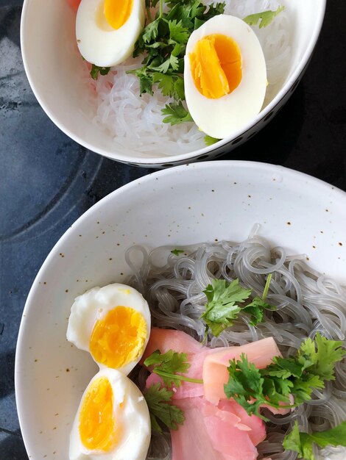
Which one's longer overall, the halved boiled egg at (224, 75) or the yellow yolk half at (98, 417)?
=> the halved boiled egg
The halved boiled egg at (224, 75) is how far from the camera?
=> 39.4 centimeters
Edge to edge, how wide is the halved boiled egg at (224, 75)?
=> 4.0 centimeters
